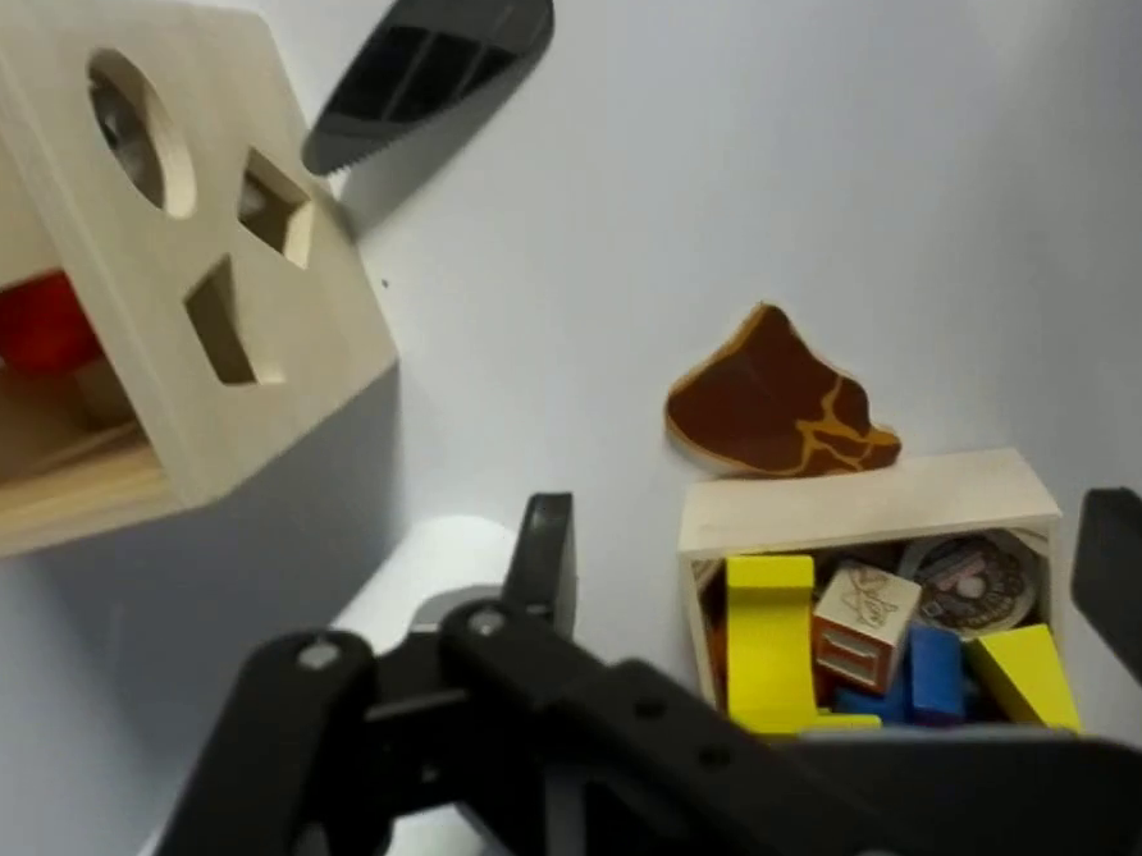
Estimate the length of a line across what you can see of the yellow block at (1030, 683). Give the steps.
Physical span ≈ 2.5 cm
Endpoints: (994, 696), (1062, 673)
Apparent span = √((1062 − 994)² + (696 − 673)²) = 72 px
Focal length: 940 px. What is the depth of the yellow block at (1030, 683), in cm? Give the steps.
Depth = focal length × physical span ÷ apparent span = 940 × 2.5 ÷ 72 = 32.6 cm
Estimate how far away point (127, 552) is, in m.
0.43
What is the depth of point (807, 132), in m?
0.34
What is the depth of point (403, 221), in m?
0.37
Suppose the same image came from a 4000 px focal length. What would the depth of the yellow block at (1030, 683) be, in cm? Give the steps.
Depth = focal length × physical span ÷ apparent span = 4000 × 2.5 ÷ 72 = 138.9 cm
